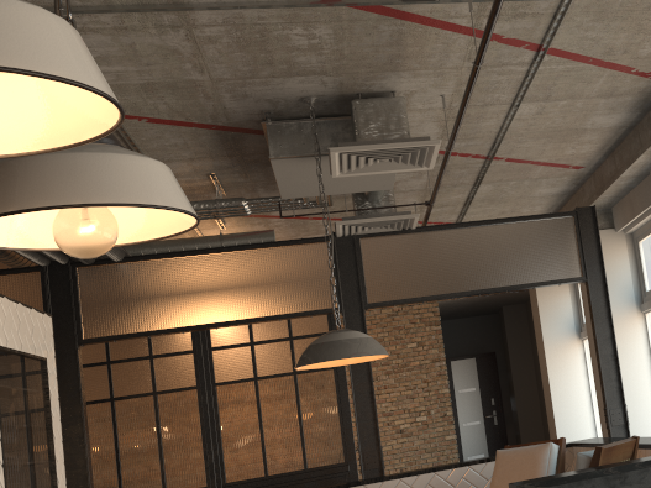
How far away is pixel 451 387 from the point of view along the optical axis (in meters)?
15.6

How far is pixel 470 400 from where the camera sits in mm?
15607

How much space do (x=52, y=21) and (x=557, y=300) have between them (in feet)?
36.7

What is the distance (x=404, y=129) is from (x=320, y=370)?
12.2ft

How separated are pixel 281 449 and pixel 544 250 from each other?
9.19 ft

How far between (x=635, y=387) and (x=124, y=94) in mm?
5198

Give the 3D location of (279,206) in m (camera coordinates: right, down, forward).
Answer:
(-0.29, -0.27, 8.01)

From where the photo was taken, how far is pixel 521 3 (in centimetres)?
510

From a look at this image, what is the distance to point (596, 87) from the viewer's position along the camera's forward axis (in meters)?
6.51

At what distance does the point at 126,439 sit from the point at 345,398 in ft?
5.56

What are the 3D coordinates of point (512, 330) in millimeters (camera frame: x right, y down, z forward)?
(2541, 1240, 14850)

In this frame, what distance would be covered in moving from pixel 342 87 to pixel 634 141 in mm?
2554

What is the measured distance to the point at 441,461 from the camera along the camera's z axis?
1300 cm

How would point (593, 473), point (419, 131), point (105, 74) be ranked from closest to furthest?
point (593, 473), point (105, 74), point (419, 131)

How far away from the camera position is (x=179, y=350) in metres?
9.60

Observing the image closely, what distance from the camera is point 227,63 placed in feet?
18.9

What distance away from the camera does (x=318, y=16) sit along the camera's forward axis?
5.20 m

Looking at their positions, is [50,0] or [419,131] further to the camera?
[419,131]

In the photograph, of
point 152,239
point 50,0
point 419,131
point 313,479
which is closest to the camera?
point 152,239

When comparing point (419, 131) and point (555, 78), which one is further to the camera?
point (419, 131)

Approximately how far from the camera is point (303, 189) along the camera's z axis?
759 centimetres

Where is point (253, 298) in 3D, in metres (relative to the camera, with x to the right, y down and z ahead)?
(-0.50, 0.42, 8.61)

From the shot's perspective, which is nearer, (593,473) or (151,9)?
(593,473)
